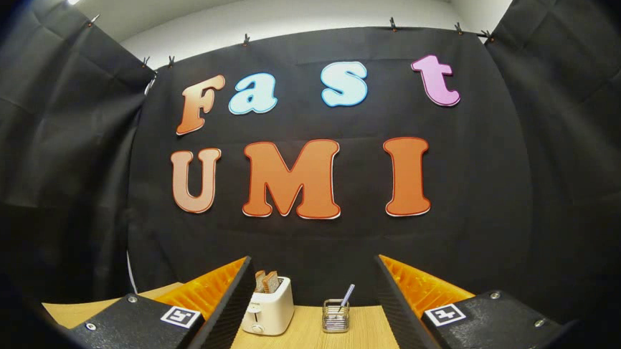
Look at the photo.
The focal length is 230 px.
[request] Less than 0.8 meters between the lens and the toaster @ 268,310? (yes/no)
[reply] yes
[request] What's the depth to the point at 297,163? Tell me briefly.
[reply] Approximately 0.782 meters.
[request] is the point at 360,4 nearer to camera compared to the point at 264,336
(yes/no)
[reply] no
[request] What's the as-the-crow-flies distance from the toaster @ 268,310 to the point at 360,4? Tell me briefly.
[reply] 2.228 meters or so.
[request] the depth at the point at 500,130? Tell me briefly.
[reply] Approximately 0.667 meters.
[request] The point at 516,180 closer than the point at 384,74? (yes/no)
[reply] yes
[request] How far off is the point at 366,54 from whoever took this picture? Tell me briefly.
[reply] Somewhere near 0.869 meters.
